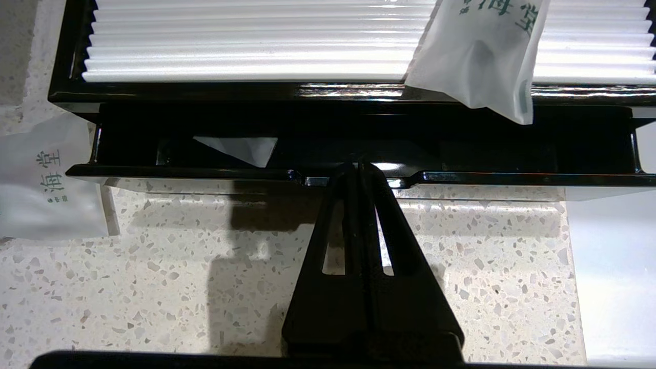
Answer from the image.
> What's the depth to pixel <272, 306>?
A: 76 mm
B: 164 mm
C: 354 mm
B: 164 mm
> From this vantage point, how far off is the drawer at pixel <478, 178>?
A: 246 mm
B: 115 mm
B: 115 mm
> Please estimate how far the sachet at pixel <45, 184> lies from pixel <559, 119>.
A: 223 mm
B: 121 mm
A: 223 mm
> Which is closest to the camera between pixel <613, 18> and the sachet at pixel <45, 184>?
A: the sachet at pixel <45, 184>
B: pixel <613, 18>
B: pixel <613, 18>
> Distance of the drawer at pixel <478, 178> relative to pixel <464, 192>?
A: 25 mm
B: 35 mm
A: 25 mm
